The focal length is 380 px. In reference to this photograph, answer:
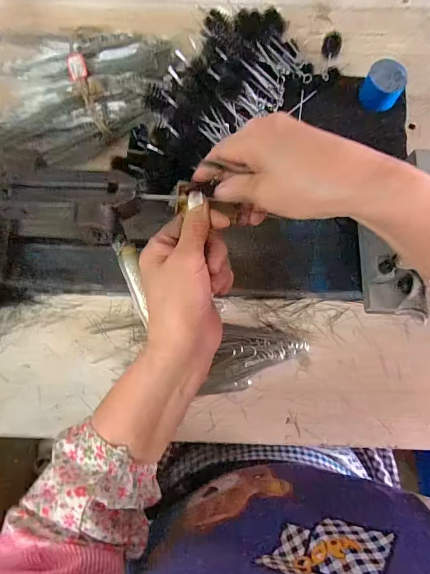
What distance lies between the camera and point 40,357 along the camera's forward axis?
425mm

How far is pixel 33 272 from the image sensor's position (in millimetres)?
423

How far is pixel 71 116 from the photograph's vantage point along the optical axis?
474 millimetres

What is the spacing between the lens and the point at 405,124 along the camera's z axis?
0.50m

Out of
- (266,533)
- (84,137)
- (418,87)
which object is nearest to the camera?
(266,533)

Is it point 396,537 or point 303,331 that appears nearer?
point 396,537

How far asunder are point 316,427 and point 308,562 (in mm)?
189

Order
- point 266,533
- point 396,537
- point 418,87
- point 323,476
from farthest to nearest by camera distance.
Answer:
1. point 418,87
2. point 323,476
3. point 266,533
4. point 396,537

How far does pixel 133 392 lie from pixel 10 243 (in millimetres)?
246

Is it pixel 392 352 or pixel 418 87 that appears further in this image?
pixel 418 87

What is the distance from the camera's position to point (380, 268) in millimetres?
348

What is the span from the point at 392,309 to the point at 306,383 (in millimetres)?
124

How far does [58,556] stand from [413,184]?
1.058ft

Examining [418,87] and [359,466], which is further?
[418,87]

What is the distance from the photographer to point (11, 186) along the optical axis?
11.49 inches

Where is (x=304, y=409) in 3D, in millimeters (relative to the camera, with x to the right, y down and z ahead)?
(98, 134, 412)

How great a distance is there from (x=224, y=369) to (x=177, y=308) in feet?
0.57

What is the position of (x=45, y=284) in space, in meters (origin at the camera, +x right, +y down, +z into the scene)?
(-0.193, -0.003, 0.428)

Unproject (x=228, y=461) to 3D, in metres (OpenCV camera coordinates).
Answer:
(0.014, 0.185, 0.398)

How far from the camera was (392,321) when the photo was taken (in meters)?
0.44

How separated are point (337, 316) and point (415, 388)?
4.56 inches

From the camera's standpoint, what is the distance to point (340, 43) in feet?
1.67

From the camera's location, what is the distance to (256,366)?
0.41 meters
